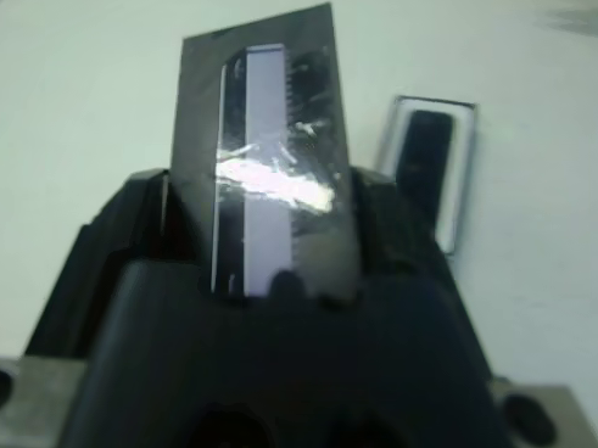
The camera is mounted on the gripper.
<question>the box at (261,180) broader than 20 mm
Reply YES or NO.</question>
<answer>YES</answer>
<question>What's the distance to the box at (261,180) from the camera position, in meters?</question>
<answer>About 0.097 m.</answer>
